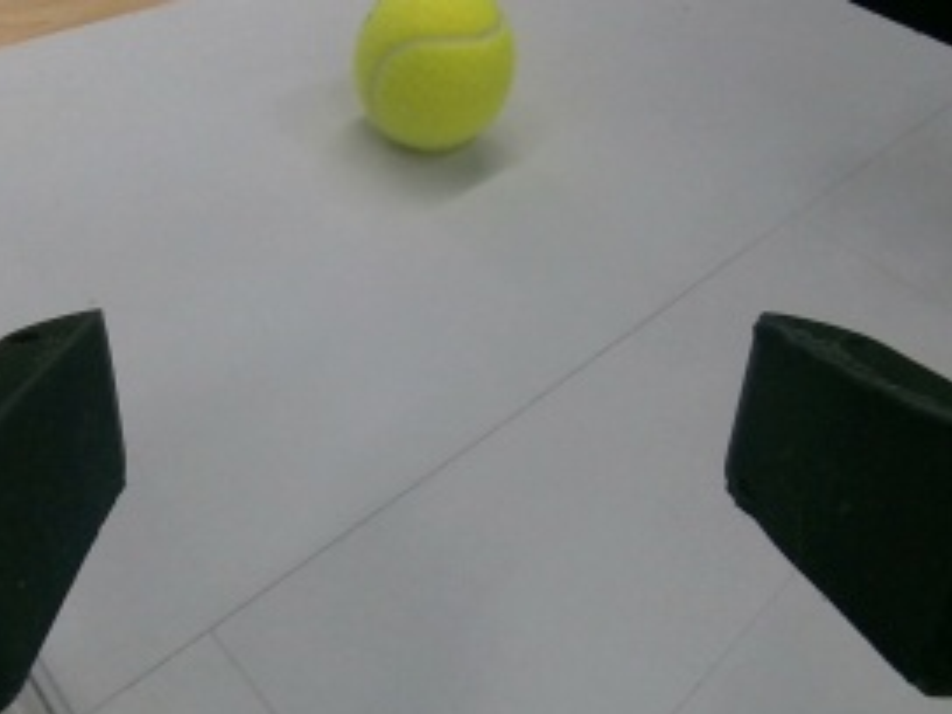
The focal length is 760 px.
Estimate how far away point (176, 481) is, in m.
0.214
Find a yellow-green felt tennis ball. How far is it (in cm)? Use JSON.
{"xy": [435, 71], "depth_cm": 28.9}
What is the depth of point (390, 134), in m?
0.319
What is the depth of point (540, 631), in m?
0.200
